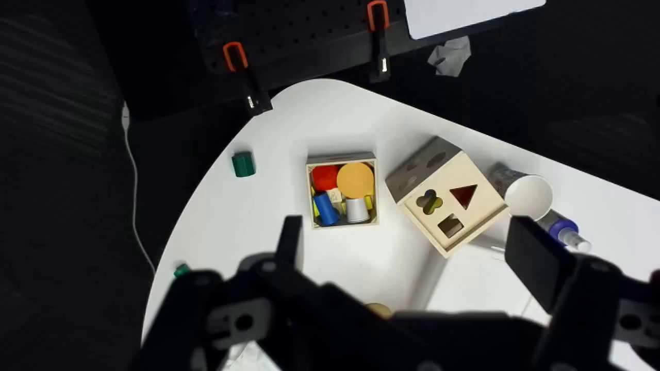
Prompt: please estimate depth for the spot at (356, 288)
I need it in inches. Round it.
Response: 33 in.

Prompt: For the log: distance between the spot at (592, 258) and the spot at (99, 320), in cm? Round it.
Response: 199 cm.

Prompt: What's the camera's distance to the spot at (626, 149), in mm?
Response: 1447 mm.

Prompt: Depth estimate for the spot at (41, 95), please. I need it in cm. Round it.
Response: 141 cm.

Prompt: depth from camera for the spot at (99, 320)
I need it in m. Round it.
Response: 1.67 m.

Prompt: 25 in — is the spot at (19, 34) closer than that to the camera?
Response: No.

